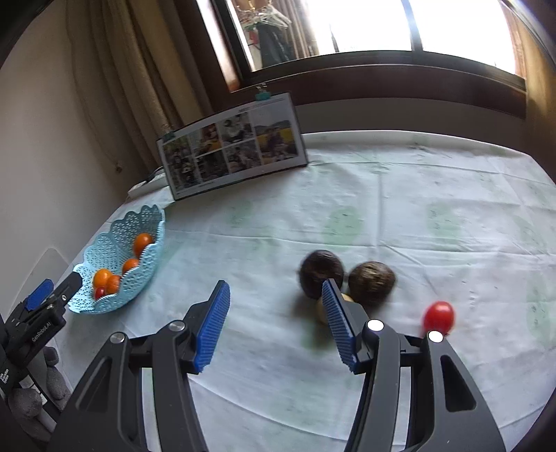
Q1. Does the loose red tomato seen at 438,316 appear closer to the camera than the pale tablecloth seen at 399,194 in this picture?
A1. Yes

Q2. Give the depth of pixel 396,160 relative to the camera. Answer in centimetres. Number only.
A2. 30.9

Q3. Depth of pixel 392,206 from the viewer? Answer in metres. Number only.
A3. 0.234

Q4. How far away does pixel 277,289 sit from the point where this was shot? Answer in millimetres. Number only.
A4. 195

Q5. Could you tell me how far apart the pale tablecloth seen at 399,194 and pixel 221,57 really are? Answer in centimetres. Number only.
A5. 82.3

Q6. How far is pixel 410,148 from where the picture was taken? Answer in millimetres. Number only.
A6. 327

